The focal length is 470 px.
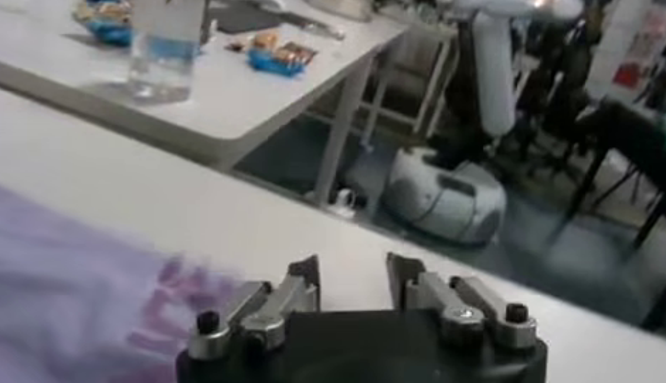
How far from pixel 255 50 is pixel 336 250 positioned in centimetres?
56.9

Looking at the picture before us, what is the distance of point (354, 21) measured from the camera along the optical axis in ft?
6.449

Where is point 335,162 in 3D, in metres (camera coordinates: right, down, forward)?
(0.012, -0.107, 1.752)

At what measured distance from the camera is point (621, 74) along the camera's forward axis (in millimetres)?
4318

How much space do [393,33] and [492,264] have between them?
1.103 m

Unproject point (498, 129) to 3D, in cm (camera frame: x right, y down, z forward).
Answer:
(71.0, -26.4, 197.2)

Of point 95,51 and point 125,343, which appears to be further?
point 95,51

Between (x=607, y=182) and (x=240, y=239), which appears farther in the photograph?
(x=607, y=182)

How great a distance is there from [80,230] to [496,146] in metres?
3.577

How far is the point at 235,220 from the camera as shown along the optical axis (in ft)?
1.179

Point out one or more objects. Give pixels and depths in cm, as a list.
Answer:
- T-shirt (33, 301): 20.8 cm

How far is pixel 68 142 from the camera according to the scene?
0.399m

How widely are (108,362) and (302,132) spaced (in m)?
2.739

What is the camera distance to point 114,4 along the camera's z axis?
0.800m

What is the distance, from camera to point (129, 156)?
0.405 m

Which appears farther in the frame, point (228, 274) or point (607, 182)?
point (607, 182)

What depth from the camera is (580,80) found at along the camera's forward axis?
328.2 centimetres

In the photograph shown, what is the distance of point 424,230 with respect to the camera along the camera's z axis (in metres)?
2.094
